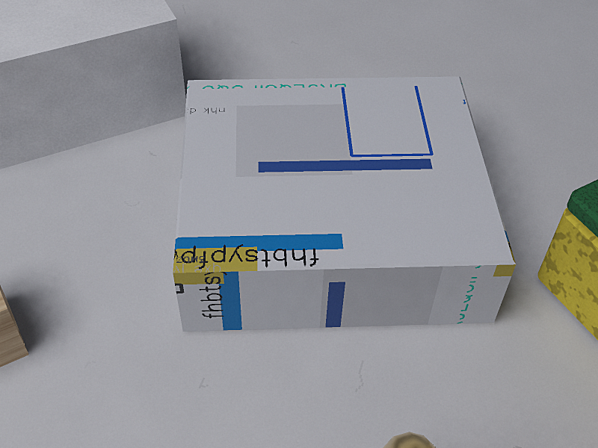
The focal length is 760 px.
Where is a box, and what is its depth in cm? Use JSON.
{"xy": [336, 206], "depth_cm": 21.4}
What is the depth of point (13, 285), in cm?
23.0
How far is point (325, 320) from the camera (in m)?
0.219
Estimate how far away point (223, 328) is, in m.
0.220
